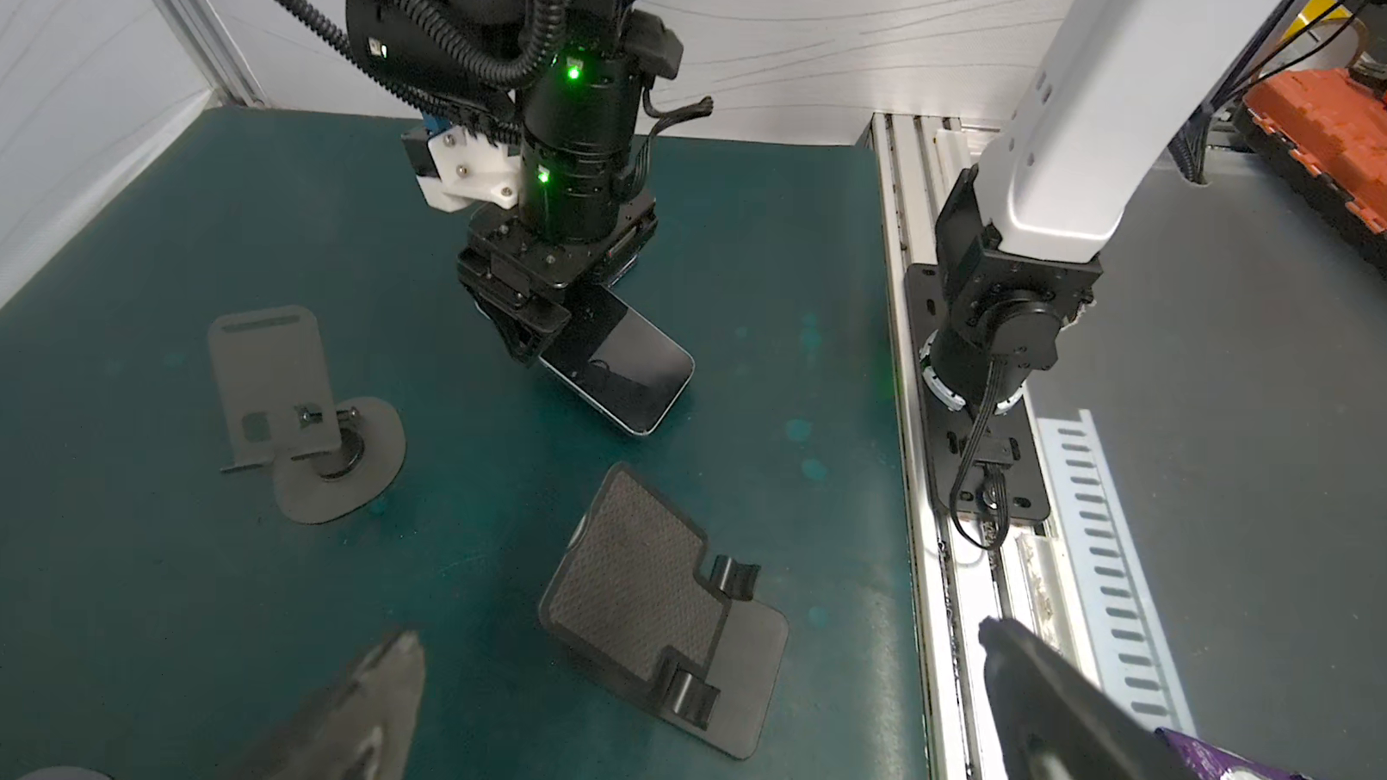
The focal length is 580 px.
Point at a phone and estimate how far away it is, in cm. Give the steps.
Location: (610, 355)
Edges: (582, 396), (644, 318)
Size in the image = √((644 − 582)² + (396 − 318)²) = 100 px
Physical size ≈ 6.6 cm
Depth = focal length × physical size ÷ size in the image = 580 × 6.6 ÷ 100 = 38.3 cm
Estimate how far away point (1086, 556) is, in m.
0.347
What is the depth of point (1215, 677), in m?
0.310
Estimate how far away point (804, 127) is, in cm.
63.0
